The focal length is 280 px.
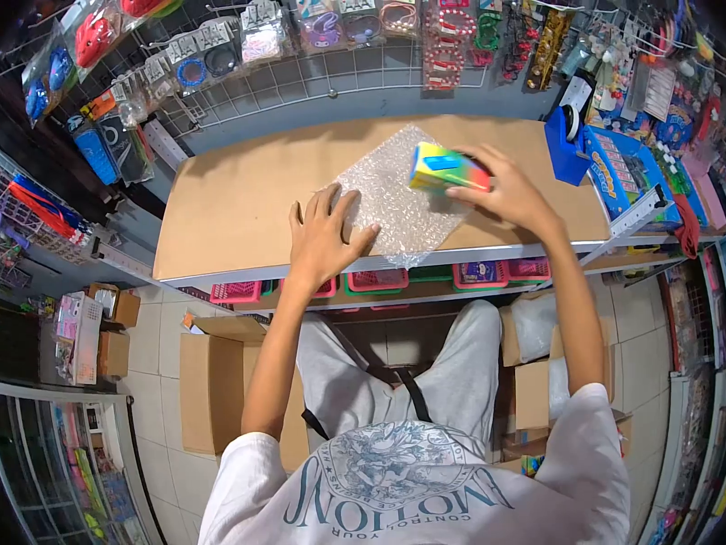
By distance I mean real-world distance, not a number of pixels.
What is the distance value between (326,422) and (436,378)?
256mm

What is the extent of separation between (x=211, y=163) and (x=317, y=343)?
0.48 metres

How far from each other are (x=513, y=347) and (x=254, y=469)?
751 millimetres

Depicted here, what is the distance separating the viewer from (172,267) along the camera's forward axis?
437 millimetres

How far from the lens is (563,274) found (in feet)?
0.92

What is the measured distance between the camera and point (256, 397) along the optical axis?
0.33 meters

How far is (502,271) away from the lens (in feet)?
1.98

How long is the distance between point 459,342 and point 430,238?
332 mm

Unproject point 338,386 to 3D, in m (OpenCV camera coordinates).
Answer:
(-0.053, 0.244, 0.563)

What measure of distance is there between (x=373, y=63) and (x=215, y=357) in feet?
3.21

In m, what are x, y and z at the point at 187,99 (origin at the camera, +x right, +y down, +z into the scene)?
(-0.351, -0.348, 0.398)

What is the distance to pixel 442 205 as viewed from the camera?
412mm

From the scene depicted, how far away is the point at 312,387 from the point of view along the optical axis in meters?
0.58

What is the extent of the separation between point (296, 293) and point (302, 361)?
1.067 ft

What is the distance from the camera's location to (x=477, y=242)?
39.5 cm

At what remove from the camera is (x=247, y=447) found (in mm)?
276

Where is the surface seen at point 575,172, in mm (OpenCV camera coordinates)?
(395, -188, 385)

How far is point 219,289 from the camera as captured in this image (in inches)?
25.00
